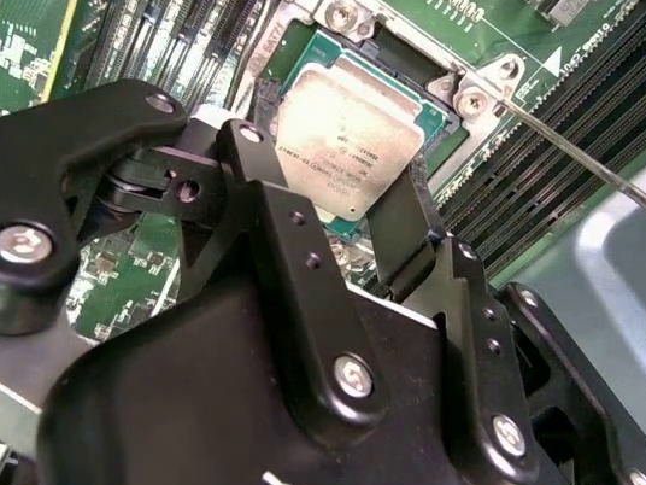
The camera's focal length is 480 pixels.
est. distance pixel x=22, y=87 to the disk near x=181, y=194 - Disk not found.
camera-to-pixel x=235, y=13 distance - 5.1 inches.
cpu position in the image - x=351, y=141
